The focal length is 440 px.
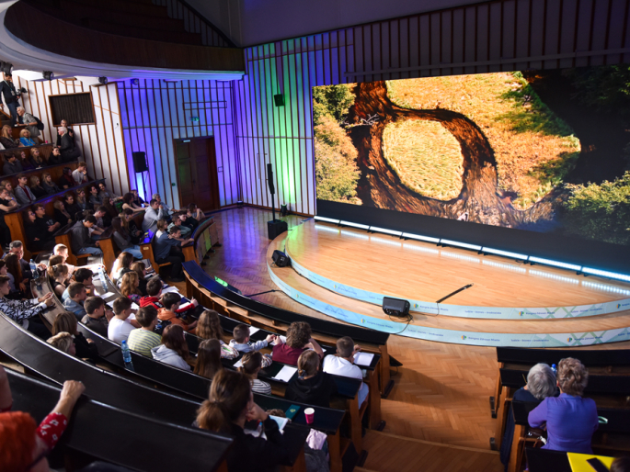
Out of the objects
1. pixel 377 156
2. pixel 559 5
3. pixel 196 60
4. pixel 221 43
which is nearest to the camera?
pixel 559 5

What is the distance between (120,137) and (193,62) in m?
2.39

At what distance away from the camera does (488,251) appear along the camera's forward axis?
7353 mm

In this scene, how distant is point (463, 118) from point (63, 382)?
6.79 metres

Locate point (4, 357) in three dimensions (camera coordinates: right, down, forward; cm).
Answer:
(-197, 77, 279)

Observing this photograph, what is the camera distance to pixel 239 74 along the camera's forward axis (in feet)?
37.8

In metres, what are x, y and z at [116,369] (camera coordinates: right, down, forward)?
(-1.41, 0.95, 3.13)

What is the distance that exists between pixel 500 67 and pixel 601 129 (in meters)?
2.05

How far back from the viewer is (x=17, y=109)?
354 inches

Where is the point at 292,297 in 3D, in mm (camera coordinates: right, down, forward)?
(-351, 974, 7022)

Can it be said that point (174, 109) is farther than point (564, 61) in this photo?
Yes

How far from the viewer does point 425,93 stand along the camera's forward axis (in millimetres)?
7517

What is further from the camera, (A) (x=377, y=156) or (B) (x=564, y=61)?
(A) (x=377, y=156)

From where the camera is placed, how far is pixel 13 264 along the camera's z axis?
484 centimetres

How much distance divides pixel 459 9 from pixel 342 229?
4.54m

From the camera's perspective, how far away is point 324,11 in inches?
373

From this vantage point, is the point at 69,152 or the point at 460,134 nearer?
the point at 460,134

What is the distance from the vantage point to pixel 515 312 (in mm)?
5598

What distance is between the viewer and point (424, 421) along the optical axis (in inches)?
160

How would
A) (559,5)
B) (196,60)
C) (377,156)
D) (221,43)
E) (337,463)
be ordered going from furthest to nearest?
(221,43), (196,60), (377,156), (559,5), (337,463)

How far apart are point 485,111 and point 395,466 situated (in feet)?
18.6

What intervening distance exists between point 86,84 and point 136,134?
1.49 metres

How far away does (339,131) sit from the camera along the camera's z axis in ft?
29.6
